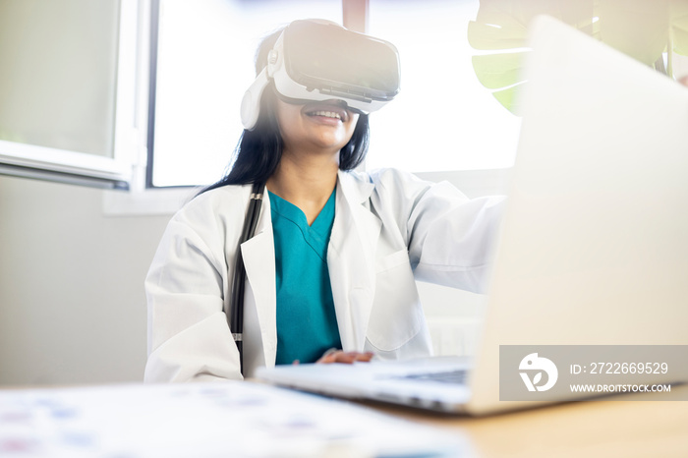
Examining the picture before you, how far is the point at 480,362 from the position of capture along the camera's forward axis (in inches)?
14.7

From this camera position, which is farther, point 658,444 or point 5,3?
point 5,3

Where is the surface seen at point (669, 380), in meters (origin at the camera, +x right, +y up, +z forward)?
(0.30, -0.14, 0.56)

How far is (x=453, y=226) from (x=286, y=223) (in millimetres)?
346

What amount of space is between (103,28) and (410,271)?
1.61 metres

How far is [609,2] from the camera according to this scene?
1.25 m

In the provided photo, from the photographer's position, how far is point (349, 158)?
4.80ft

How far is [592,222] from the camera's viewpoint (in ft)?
1.42

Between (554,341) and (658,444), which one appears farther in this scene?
(554,341)

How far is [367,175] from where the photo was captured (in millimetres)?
1409

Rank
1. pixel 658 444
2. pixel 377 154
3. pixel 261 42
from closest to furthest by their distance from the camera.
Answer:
pixel 658 444
pixel 261 42
pixel 377 154

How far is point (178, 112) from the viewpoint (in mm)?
2396

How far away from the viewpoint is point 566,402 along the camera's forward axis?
0.47 m

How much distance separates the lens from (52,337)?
2258 millimetres

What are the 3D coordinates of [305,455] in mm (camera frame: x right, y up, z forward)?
(-17, -96, 257)

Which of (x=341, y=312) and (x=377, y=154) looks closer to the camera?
(x=341, y=312)

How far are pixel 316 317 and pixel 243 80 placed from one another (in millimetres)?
1412

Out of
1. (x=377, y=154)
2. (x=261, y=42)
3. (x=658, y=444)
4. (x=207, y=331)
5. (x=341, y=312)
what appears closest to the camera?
(x=658, y=444)

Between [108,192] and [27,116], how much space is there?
1.22 ft

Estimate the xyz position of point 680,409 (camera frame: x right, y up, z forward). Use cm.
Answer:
(25, -14, 45)

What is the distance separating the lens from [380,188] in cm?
132

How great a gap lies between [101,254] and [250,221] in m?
1.27

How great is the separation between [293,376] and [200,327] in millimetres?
536
